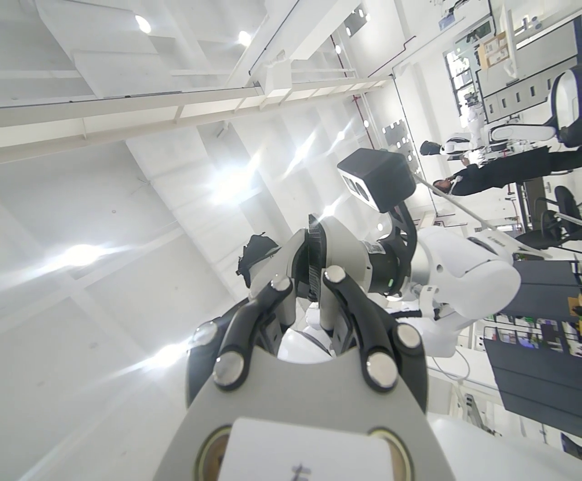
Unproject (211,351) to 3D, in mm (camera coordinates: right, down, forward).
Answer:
(-34, 45, 71)

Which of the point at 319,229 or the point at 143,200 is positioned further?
the point at 143,200

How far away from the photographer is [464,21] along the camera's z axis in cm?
433.2

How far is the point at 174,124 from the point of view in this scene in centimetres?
270.7

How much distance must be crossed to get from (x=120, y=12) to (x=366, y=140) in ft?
19.811

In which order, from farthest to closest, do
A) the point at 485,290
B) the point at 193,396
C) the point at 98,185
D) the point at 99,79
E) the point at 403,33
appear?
the point at 403,33 → the point at 98,185 → the point at 99,79 → the point at 485,290 → the point at 193,396

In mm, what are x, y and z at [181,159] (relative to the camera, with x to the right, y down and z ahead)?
(-1817, -938, 2882)

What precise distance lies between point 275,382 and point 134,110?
9.421ft

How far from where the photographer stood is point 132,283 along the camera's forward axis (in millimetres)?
2526

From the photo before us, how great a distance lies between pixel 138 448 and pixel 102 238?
7.770 feet

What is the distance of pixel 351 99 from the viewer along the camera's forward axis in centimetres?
629.5

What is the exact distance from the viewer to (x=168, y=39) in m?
3.089

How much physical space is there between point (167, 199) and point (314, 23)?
2.842 metres

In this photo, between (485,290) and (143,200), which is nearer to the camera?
(485,290)

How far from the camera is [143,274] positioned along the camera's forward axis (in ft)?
8.570

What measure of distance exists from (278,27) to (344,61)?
4.218m

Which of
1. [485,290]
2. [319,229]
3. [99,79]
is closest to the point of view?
[319,229]

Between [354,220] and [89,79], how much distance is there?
5604mm

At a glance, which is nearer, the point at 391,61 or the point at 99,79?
the point at 99,79

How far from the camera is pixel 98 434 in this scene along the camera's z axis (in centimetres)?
202.3

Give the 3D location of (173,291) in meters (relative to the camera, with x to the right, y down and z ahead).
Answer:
(-1.855, 0.918, 2.784)

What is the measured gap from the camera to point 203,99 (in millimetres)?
2504

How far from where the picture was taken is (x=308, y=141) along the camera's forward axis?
5059 millimetres
